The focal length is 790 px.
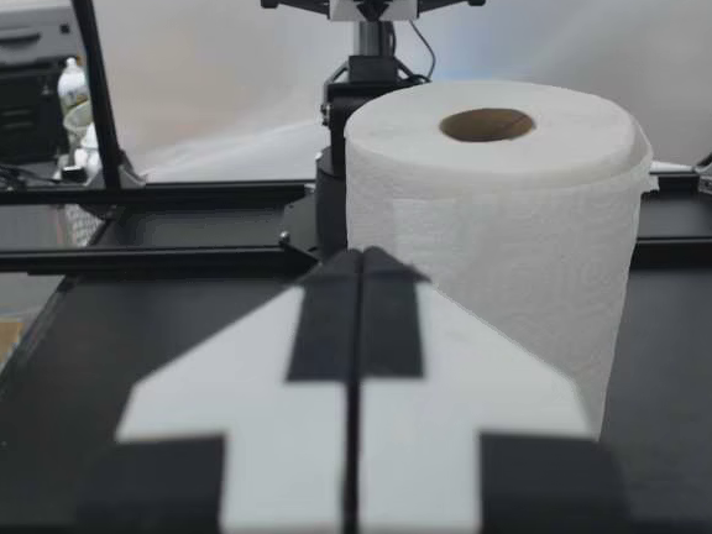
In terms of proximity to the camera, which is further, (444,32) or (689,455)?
(444,32)

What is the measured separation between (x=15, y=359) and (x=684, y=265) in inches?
25.69

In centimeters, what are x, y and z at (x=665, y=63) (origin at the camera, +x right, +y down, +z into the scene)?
(38.3, -25.2, 97.9)

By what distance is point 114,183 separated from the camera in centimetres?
93.9

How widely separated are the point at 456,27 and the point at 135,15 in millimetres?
377

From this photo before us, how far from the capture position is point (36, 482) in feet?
1.762

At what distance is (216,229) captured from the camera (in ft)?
2.954

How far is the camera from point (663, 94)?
3.282 feet

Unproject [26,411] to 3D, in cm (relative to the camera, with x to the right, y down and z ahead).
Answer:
(-25.7, 11.2, 61.0)

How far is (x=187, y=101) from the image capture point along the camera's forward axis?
947 millimetres

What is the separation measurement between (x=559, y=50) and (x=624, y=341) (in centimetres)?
44.0

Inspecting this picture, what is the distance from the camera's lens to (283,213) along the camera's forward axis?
3.089ft

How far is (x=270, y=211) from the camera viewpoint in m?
0.946

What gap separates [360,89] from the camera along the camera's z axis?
2.329 feet

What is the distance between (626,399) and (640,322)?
12.6 cm

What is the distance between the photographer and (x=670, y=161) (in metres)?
1.037

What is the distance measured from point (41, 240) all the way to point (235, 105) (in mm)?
278

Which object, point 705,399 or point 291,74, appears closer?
point 705,399

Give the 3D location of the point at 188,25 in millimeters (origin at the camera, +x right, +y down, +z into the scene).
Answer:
(-191, -276, 900)

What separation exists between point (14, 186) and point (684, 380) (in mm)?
745

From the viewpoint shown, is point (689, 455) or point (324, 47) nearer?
point (689, 455)
